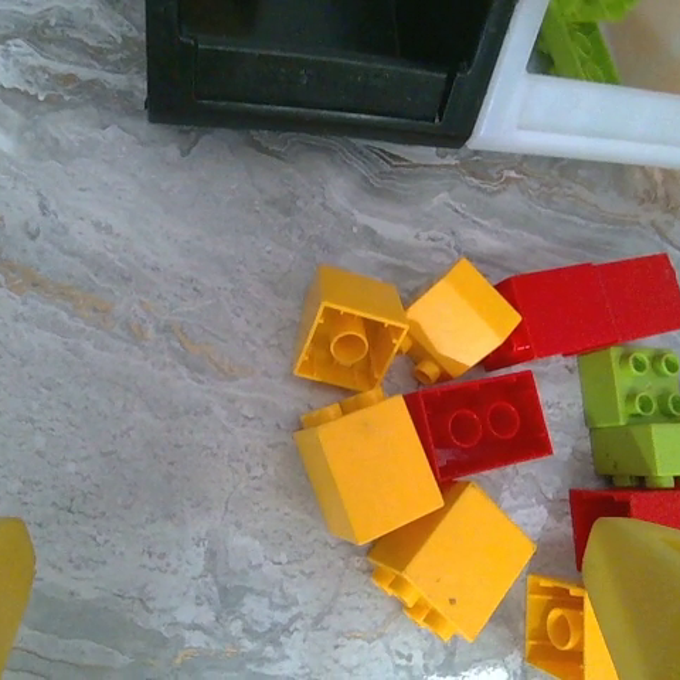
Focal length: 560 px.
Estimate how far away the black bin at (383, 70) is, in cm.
19.5
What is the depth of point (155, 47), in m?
0.171
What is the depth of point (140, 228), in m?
0.205
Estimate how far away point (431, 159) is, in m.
0.243
